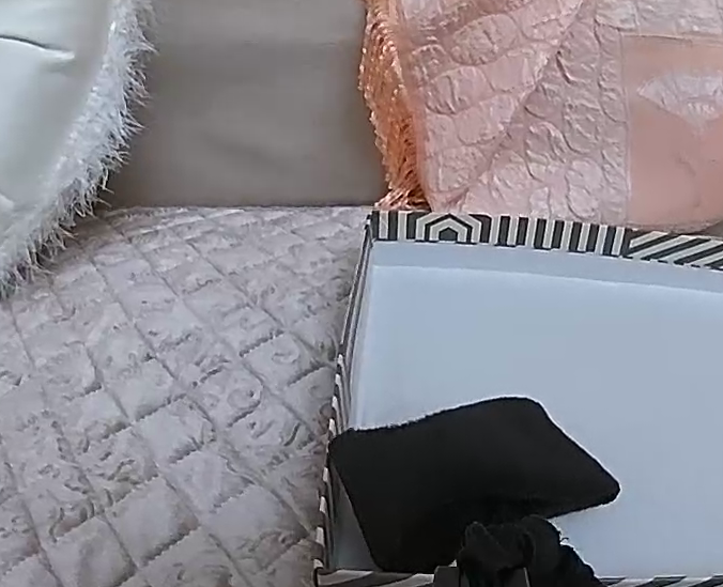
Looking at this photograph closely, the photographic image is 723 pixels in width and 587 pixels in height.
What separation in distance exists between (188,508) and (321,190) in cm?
30.2

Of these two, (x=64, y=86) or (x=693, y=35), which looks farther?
(x=693, y=35)

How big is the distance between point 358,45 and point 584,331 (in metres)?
0.256

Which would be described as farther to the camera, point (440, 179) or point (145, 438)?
point (440, 179)

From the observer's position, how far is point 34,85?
0.336 meters

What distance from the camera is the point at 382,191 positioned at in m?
0.490

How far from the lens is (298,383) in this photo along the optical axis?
307 millimetres

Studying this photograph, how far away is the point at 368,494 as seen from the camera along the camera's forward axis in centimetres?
19.2

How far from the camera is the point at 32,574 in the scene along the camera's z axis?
22.0 cm

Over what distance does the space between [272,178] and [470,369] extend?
0.265 m

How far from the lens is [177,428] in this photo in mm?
287

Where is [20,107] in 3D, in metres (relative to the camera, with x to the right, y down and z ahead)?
(-0.197, -0.115, 0.336)

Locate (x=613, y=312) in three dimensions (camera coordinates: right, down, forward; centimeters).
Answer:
(13.7, 0.8, 34.3)

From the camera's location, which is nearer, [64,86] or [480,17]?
[64,86]

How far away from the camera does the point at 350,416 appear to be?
0.273 meters

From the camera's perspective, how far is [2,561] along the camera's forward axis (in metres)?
0.224

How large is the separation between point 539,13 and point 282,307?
239 mm
